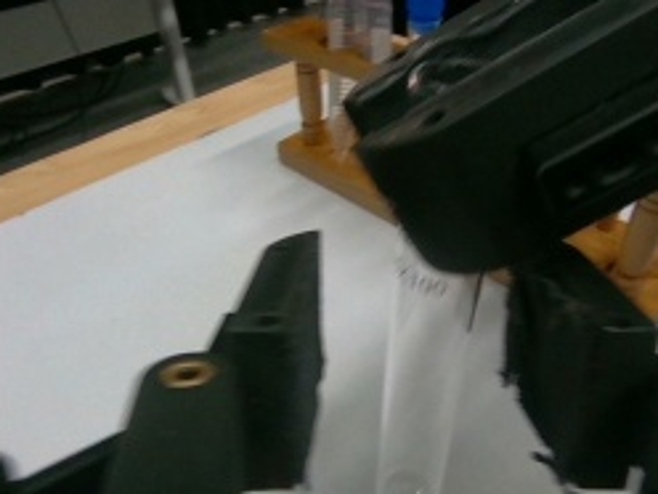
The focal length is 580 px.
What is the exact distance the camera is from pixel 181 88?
1.791 metres

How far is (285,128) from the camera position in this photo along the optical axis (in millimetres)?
417

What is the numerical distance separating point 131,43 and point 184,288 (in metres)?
2.074

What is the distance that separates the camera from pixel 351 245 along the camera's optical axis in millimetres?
311

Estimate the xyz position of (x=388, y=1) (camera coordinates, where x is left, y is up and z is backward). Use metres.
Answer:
(-0.029, 0.116, -0.275)

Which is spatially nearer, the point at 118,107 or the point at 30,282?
the point at 30,282

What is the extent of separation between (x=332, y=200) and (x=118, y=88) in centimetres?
188.7

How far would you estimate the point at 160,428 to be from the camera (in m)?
0.064

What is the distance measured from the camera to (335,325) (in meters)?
0.267

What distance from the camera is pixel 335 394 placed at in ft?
0.779

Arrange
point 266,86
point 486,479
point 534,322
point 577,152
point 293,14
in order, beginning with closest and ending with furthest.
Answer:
point 577,152
point 534,322
point 486,479
point 266,86
point 293,14

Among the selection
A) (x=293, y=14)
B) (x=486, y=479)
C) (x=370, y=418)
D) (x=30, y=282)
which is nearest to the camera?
(x=486, y=479)

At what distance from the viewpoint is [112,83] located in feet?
6.735

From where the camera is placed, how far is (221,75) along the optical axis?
6.731 feet

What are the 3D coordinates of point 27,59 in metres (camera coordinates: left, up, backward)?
(0.780, 0.486, -1.553)

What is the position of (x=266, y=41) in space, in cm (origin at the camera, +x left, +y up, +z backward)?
(3.5, 11.6, -33.0)

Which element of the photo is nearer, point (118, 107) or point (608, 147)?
point (608, 147)

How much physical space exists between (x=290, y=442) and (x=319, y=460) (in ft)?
0.465

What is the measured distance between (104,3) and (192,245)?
153.2cm

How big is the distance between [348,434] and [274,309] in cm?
15.4

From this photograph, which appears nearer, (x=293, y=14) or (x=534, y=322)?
(x=534, y=322)

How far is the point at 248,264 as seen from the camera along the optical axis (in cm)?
30.5

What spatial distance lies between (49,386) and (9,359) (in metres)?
0.030
